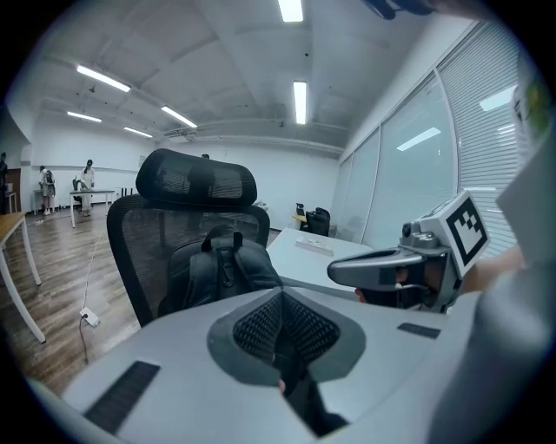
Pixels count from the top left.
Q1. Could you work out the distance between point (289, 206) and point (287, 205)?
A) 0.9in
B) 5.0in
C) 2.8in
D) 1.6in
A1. C

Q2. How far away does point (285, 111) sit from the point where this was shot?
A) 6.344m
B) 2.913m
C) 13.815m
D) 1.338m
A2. B

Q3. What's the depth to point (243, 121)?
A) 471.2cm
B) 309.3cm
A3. B

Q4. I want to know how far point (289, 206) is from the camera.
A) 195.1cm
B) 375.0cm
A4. B

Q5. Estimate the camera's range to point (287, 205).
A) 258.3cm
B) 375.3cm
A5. B

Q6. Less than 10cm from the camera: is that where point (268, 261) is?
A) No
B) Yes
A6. A

